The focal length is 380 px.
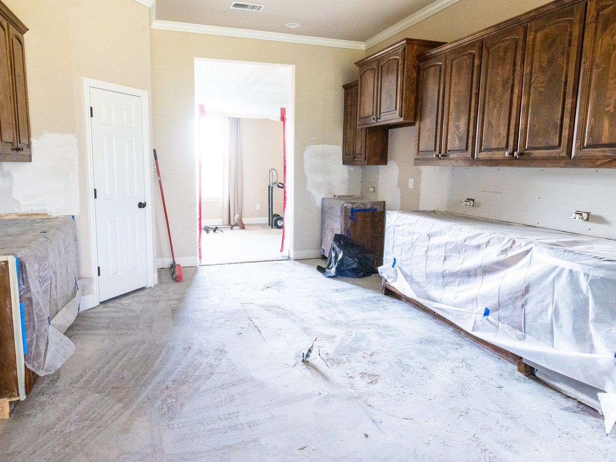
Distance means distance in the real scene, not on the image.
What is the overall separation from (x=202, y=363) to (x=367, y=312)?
1671 mm

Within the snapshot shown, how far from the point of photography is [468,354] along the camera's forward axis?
9.75ft

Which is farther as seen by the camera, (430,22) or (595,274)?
(430,22)

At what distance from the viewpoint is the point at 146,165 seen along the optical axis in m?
3.93

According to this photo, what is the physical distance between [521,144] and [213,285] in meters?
3.22

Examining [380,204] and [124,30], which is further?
[380,204]

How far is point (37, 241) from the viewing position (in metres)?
2.26

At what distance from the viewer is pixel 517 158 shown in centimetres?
293

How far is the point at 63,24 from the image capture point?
3057 mm

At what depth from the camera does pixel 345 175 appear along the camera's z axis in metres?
5.58

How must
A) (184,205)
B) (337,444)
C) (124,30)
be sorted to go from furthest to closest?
(184,205) → (124,30) → (337,444)

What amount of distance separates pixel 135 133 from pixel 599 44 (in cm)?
380

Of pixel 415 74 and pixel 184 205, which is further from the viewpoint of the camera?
pixel 184 205

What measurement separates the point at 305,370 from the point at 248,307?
46.9 inches

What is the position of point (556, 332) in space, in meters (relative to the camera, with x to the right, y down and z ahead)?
(1.45, 0.60, 2.43)

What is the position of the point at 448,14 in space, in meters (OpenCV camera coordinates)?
(1.40, -2.22, 3.92)

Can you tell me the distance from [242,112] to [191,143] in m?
2.83

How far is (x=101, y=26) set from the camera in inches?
131

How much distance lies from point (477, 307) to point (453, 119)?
1.63 m

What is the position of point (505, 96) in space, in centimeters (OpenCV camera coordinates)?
(146, -102, 297)

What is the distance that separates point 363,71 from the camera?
179 inches

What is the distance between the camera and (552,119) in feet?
8.75

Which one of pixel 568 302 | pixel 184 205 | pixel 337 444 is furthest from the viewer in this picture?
pixel 184 205
